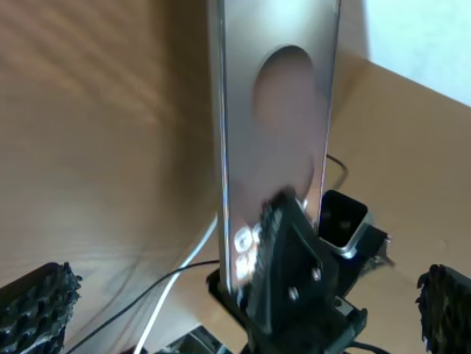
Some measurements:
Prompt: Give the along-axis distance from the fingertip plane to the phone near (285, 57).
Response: 12.1 cm.

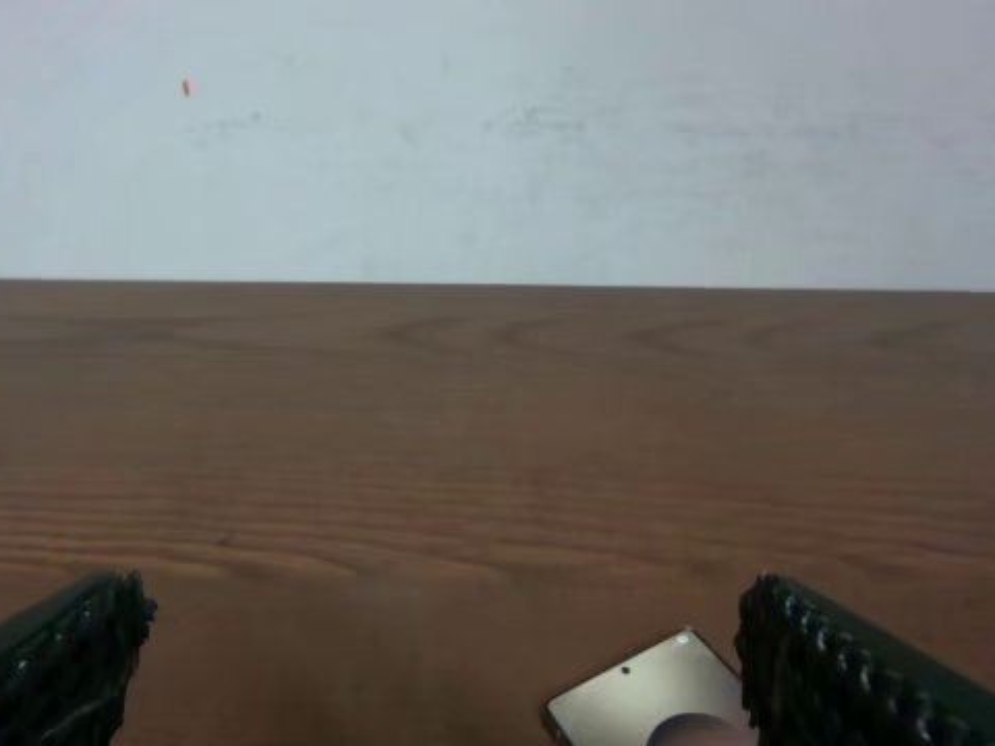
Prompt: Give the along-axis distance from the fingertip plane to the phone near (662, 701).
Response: 10.3 cm.

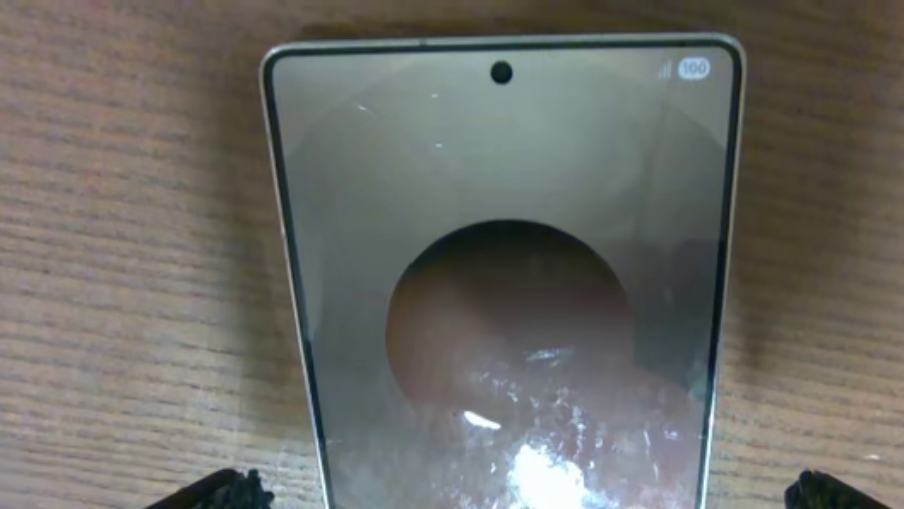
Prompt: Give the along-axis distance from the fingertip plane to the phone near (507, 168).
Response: 2.2 cm.

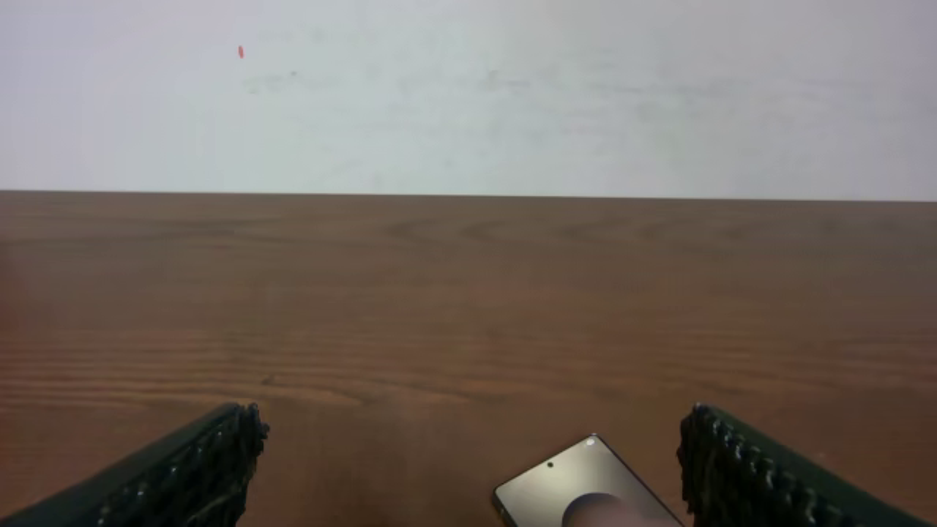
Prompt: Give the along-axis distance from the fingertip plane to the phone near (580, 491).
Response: 10.5 cm.

